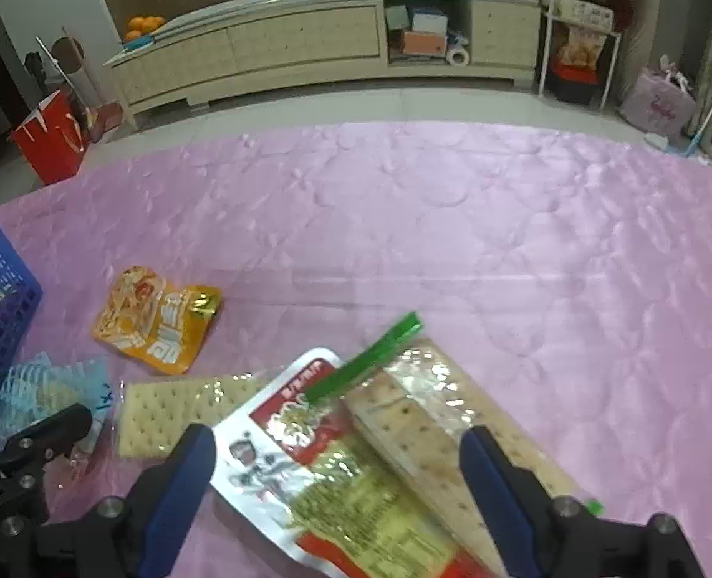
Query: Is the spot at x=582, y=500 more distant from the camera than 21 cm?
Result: no
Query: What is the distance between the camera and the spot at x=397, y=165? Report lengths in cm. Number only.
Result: 28.2
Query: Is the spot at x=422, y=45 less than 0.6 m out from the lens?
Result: no
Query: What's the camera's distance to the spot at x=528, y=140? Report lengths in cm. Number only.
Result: 29.5
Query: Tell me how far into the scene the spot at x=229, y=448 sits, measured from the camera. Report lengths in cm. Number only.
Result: 14.8
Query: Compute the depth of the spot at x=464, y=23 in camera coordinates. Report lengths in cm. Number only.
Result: 114.4
